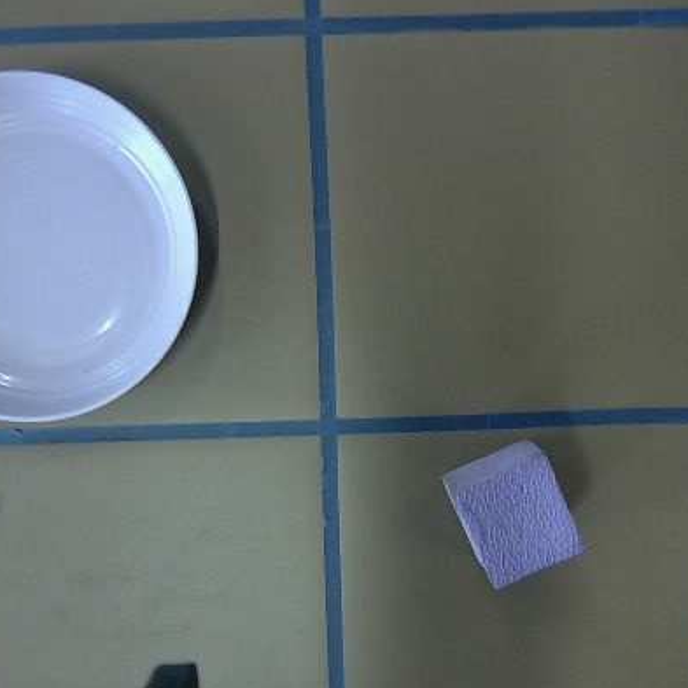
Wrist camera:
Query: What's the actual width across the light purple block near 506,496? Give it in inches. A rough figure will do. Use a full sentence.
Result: The estimated width of the light purple block near 506,496 is 2in.
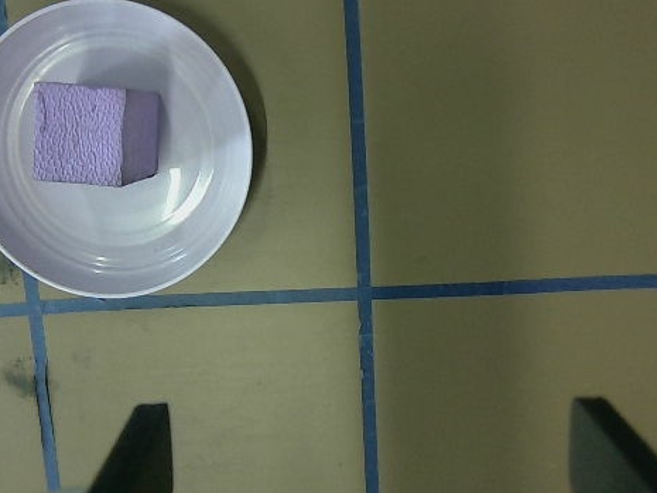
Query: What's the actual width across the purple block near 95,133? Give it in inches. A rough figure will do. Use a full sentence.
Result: The estimated width of the purple block near 95,133 is 3in.
